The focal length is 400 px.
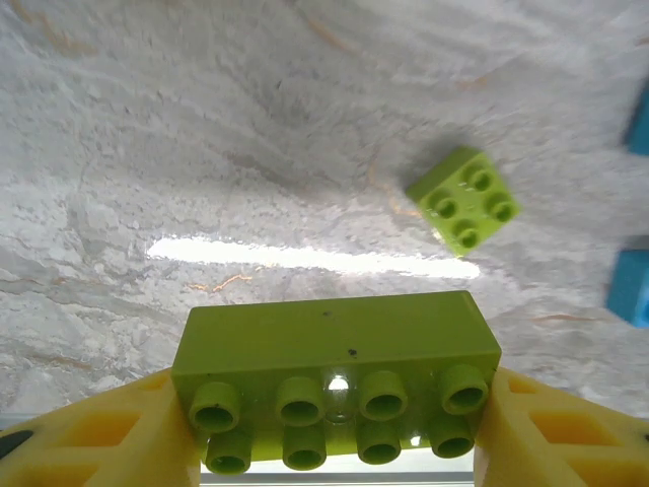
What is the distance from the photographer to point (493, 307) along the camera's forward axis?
195mm

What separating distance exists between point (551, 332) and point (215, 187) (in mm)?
179

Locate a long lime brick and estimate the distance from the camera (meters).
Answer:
[335, 350], 0.079 meters

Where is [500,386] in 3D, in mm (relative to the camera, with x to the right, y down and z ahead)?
(34, 28, 79)

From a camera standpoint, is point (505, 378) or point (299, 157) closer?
point (505, 378)

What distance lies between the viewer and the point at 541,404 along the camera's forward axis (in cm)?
7.2

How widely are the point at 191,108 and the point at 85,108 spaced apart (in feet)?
0.127

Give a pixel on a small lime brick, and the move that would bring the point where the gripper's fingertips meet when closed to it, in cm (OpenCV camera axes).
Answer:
(465, 198), offset (5.1, -5.3, 6.0)

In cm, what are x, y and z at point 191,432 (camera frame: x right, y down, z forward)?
(-2.9, 3.9, 8.2)

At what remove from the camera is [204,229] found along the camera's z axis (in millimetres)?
168

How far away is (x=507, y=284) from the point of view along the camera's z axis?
19.1 cm

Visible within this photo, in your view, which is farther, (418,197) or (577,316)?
(577,316)

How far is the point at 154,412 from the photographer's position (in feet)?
0.228

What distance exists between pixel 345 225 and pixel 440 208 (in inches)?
1.62

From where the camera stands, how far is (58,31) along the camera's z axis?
13.8 cm

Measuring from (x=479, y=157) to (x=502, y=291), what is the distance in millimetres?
75

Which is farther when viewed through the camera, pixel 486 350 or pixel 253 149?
pixel 253 149

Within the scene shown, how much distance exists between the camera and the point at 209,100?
0.151 metres

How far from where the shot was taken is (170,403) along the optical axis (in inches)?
2.89
